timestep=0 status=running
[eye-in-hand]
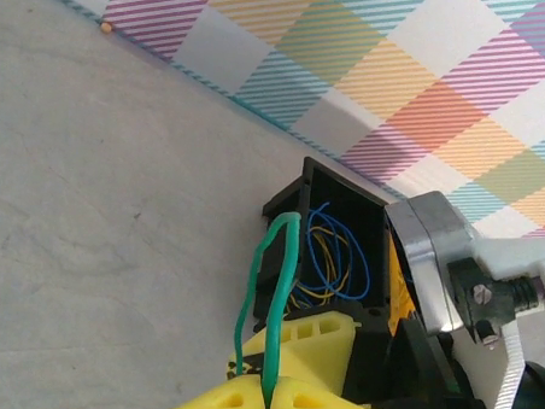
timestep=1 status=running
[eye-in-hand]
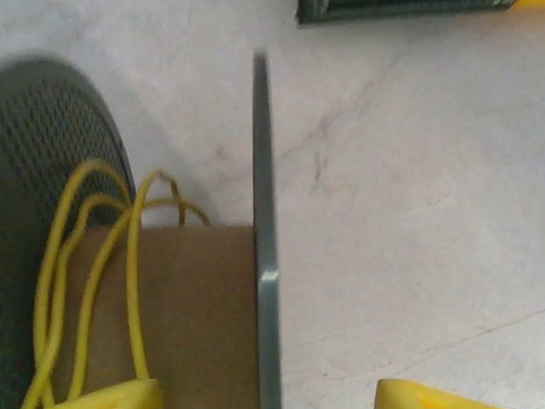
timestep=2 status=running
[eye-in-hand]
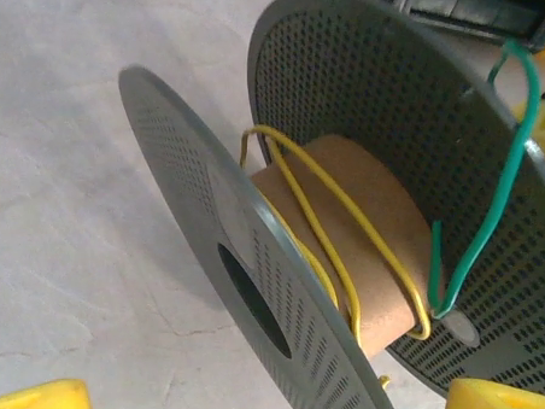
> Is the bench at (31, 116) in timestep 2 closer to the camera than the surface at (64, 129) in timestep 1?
No.
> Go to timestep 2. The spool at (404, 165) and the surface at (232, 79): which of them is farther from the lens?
The surface at (232, 79).
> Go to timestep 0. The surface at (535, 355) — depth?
73.5 centimetres.
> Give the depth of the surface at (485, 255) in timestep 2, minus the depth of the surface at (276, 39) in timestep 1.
-14.2 centimetres.
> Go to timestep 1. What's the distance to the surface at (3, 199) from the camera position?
11.5 centimetres.
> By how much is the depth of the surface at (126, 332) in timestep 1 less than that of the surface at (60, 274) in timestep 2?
14.3 centimetres.
